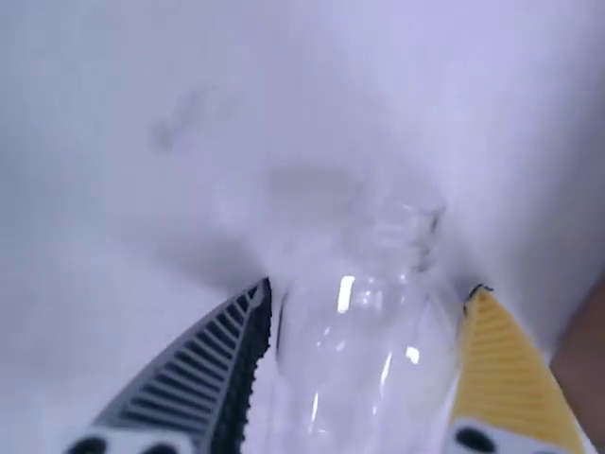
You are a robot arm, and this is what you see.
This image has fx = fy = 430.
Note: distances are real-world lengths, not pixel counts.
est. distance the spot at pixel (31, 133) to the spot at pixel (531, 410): 13.2 cm
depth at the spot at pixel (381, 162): 11.2 cm
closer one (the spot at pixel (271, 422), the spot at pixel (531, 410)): The spot at pixel (531, 410)
